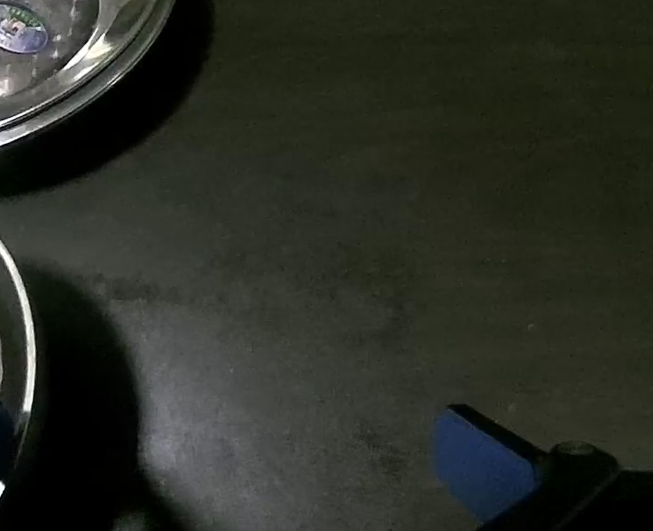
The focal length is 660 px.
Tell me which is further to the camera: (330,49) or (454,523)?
(330,49)

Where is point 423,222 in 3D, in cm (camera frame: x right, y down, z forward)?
(3.5, -1.5, 23.6)

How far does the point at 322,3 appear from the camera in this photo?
0.282 metres

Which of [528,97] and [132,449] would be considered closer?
[132,449]

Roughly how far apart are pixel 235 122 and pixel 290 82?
0.097 feet

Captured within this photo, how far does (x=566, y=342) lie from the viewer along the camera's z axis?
21.9cm

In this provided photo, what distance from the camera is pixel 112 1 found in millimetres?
257

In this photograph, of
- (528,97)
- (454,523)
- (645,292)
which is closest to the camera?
(454,523)

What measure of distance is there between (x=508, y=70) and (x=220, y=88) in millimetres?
124

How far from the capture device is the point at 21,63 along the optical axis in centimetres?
25.2

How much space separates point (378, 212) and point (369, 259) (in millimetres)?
19

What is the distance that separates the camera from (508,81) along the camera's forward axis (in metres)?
0.267

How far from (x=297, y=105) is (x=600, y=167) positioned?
12.7cm

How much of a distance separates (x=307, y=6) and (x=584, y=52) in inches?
5.11

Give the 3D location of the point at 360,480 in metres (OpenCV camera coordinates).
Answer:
(0.012, 0.067, 0.197)

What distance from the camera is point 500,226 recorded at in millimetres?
237

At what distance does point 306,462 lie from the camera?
0.652 feet

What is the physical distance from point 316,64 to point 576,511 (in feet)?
0.739

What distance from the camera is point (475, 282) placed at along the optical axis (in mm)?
227

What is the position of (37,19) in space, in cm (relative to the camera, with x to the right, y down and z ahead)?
(-12.8, -11.2, 26.3)

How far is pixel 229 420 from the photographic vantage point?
0.203 metres

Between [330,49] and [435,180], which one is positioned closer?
[435,180]

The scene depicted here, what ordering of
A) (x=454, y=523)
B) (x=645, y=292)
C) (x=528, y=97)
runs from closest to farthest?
1. (x=454, y=523)
2. (x=645, y=292)
3. (x=528, y=97)
